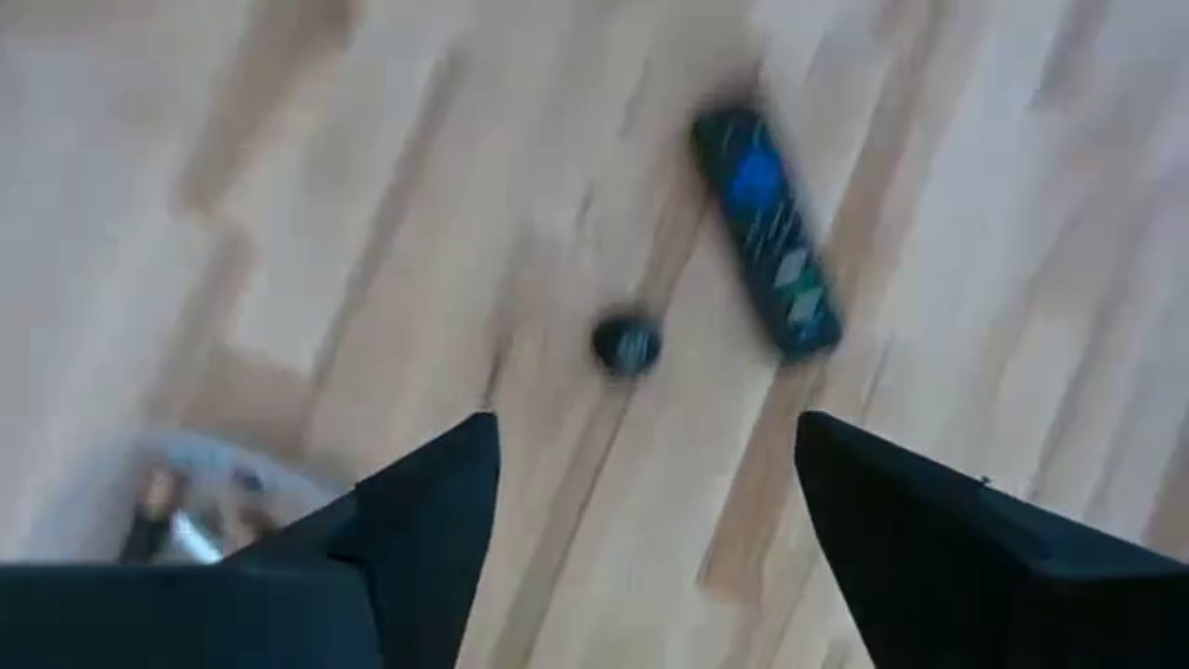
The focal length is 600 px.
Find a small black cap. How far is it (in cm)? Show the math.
Position in the image: (625, 344)
Edge pixels: (593, 345), (660, 345)
Apparent span = 660 - 593 = 67 px
True span ~ 3.3 cm
Depth = focal length * true span / apparent span = 600 * 3.3 / 67 = 29.6 cm
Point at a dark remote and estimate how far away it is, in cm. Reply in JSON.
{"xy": [766, 231], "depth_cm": 30.2}
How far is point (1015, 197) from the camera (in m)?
0.350
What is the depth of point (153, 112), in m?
0.262
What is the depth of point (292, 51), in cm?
27.3
